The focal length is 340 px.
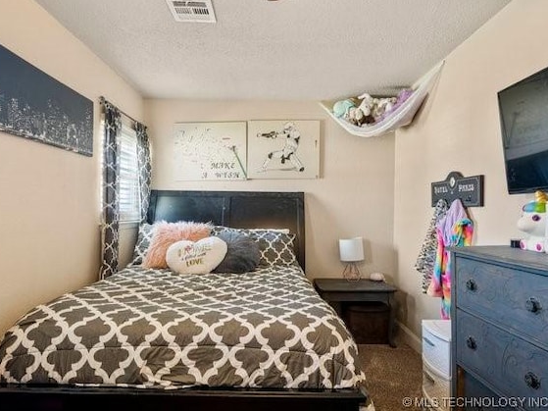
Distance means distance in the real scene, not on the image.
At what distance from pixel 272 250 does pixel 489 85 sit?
2011mm

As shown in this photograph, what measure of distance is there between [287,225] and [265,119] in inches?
45.7

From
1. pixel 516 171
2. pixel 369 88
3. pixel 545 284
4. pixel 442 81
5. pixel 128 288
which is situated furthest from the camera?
pixel 369 88

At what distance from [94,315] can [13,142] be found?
1.03 meters

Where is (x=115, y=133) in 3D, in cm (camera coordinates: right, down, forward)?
(-134, -60, 285)

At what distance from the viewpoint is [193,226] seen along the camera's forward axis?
307 centimetres

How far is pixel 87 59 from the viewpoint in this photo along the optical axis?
2.52 meters

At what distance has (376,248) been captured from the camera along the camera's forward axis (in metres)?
3.63

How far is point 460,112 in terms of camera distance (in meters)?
2.42

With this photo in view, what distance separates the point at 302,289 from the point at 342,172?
71.1 inches

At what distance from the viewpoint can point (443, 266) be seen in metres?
2.45

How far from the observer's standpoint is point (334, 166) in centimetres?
366

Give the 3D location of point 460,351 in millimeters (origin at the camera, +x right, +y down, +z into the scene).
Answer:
(884, 694, 1636)

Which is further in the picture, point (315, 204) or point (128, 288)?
point (315, 204)

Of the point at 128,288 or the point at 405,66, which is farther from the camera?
the point at 405,66

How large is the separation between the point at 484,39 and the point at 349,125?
1348 mm

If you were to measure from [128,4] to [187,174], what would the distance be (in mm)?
1915

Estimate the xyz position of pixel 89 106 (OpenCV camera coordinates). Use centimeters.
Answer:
(-139, -75, 254)

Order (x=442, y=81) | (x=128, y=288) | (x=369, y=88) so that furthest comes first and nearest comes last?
(x=369, y=88)
(x=442, y=81)
(x=128, y=288)

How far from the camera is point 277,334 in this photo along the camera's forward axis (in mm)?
1541

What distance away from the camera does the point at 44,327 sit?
1556 millimetres

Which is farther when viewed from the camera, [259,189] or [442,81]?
[259,189]

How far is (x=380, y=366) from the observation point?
8.92ft
